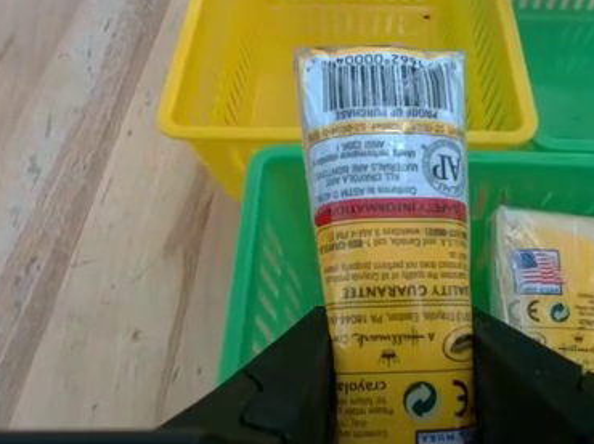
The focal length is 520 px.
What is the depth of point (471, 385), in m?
0.090
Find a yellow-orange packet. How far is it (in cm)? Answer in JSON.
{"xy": [381, 92], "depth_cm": 8.7}
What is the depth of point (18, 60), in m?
0.249
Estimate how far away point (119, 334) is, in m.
0.179
